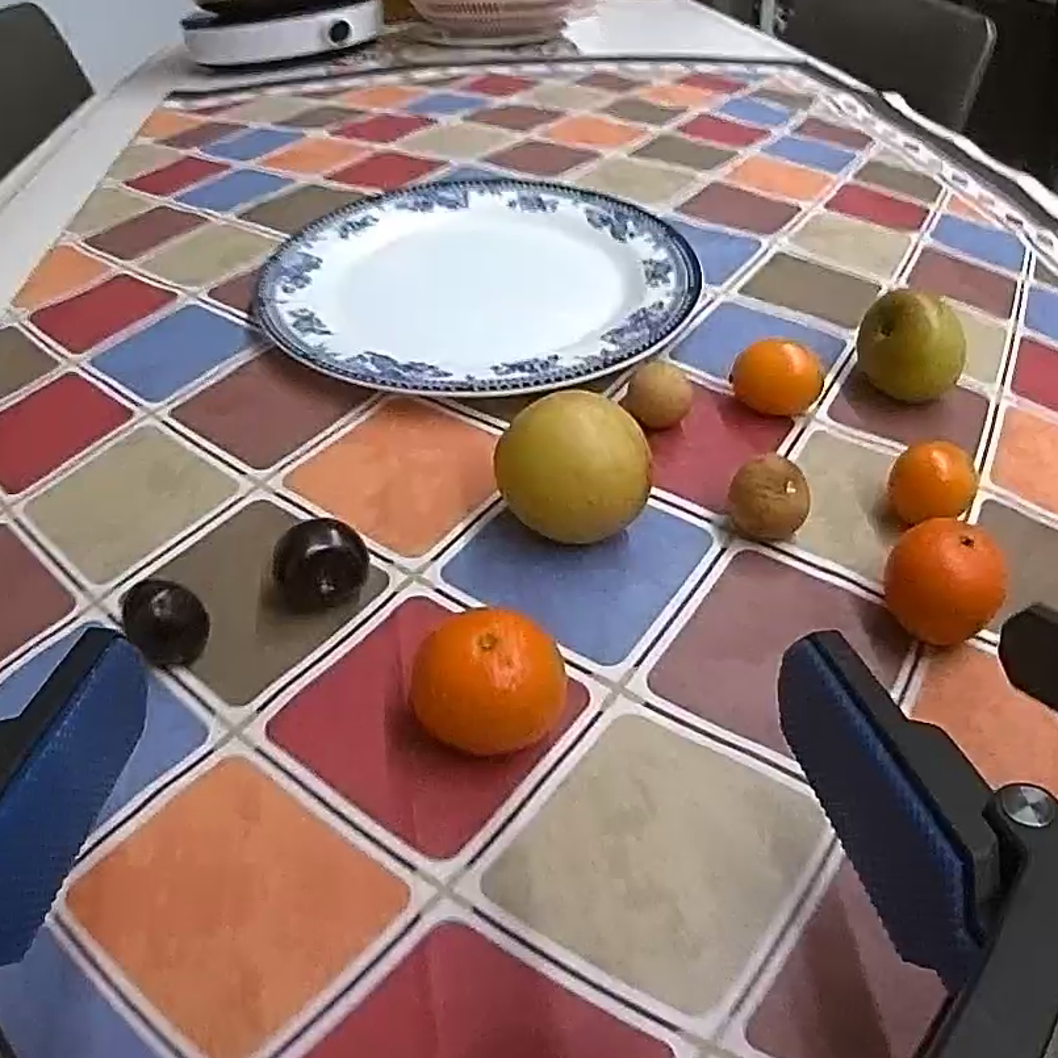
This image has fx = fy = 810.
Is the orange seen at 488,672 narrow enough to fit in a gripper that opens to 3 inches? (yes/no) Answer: yes
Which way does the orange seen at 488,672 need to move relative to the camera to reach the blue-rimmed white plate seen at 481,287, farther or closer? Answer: farther
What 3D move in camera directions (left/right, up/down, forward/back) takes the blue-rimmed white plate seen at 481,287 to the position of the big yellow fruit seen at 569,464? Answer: right by 1 inch, down by 3 inches and back by 6 inches
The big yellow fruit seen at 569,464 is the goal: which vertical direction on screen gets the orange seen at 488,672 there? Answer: up
